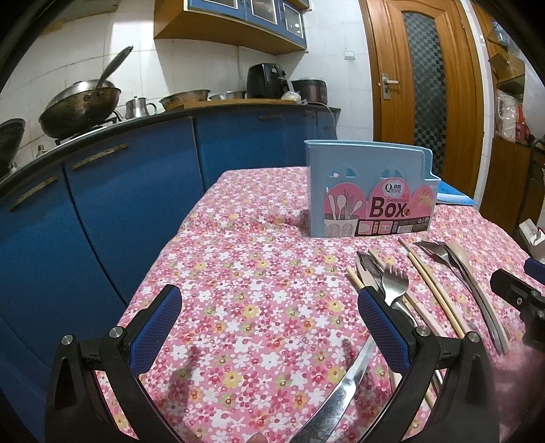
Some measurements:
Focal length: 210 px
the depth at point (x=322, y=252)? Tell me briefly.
In camera coordinates, point (x=322, y=252) has a depth of 22.2 centimeters.
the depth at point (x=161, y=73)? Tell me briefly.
In camera coordinates, point (x=161, y=73) has a depth of 74.5 centimeters.
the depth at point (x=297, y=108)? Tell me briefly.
In camera coordinates, point (x=297, y=108) has a depth of 92.9 centimeters.
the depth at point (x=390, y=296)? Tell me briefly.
In camera coordinates, point (x=390, y=296) has a depth of 14.4 centimeters.
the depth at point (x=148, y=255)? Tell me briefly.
In camera coordinates, point (x=148, y=255) has a depth of 50.9 centimeters.
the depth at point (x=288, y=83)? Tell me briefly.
In camera coordinates, point (x=288, y=83) has a depth of 99.5 centimeters.
